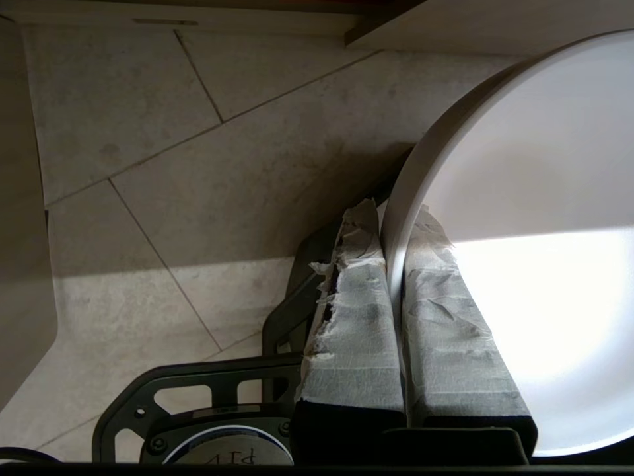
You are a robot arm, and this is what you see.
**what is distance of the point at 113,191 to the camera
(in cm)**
~66.7 centimeters

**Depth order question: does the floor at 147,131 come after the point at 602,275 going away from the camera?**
yes

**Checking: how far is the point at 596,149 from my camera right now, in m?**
~0.155 meters

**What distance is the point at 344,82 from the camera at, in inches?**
~26.9 inches

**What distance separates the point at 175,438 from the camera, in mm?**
~273 millimeters

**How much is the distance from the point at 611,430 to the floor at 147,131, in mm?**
~656 millimeters

